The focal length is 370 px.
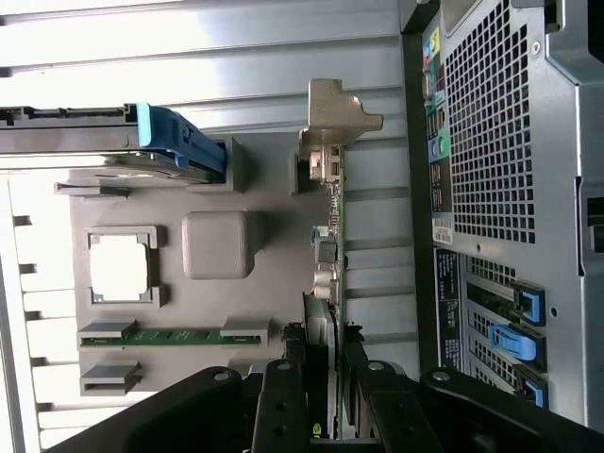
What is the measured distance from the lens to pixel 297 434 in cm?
7.4

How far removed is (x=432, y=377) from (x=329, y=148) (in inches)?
3.63

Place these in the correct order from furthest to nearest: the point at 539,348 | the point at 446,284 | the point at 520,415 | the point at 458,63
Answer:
1. the point at 446,284
2. the point at 458,63
3. the point at 539,348
4. the point at 520,415

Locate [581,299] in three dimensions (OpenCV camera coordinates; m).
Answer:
(0.102, 0.025, 0.133)

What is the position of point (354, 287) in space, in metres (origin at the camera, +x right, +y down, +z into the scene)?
(0.044, 0.046, 0.305)

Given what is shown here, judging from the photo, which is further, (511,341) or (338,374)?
(511,341)

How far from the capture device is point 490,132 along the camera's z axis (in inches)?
7.44

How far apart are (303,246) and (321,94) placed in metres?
0.180

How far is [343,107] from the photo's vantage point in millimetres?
126

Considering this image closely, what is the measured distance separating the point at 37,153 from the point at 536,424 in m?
0.185

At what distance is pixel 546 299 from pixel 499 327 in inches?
1.23

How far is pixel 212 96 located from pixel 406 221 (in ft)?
0.606

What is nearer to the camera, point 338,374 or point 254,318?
point 338,374

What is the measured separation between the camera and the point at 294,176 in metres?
0.254

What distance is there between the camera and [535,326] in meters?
0.157

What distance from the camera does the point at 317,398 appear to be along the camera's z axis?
131 millimetres

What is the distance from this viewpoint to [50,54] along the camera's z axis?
11.68 inches

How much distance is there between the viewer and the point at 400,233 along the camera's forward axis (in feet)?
0.984

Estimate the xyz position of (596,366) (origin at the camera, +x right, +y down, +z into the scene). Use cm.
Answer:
(10.7, 4.9, 13.3)

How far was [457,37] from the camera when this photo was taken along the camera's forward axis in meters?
0.216

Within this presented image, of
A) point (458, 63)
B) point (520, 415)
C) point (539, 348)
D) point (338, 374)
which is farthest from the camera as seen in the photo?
point (458, 63)

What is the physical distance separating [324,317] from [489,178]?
11.8 cm

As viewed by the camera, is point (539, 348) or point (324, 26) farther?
point (324, 26)
